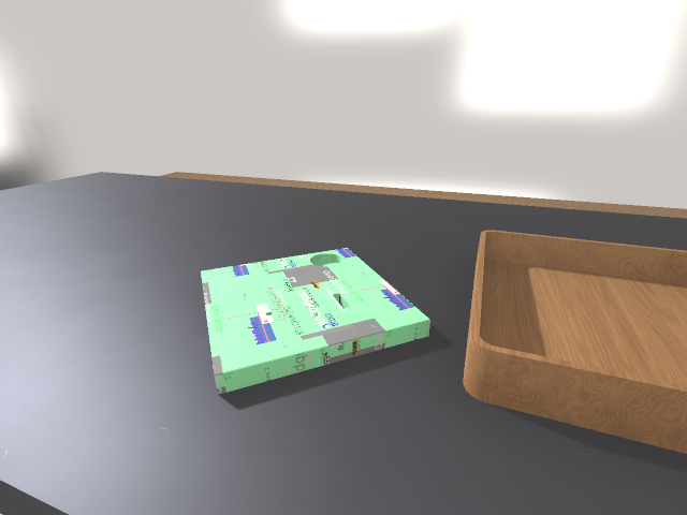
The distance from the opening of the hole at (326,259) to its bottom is 0.3 inches.
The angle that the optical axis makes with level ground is 23 deg.
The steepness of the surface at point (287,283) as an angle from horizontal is 0 deg.
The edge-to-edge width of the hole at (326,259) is 1.2 inches.
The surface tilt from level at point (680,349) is 0 deg.
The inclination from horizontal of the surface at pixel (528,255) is 90 deg.
